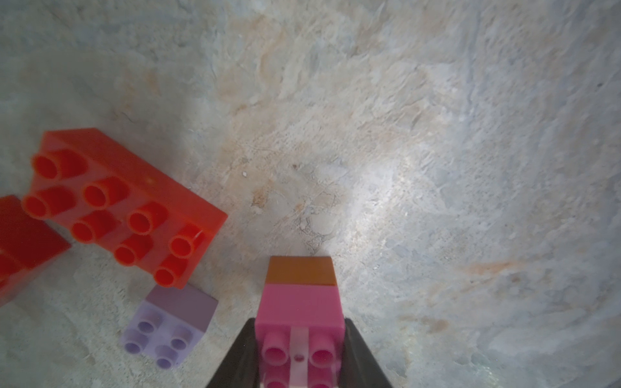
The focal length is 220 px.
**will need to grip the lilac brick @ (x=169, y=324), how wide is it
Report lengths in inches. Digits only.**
1.2

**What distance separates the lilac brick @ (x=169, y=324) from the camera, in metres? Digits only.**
0.097

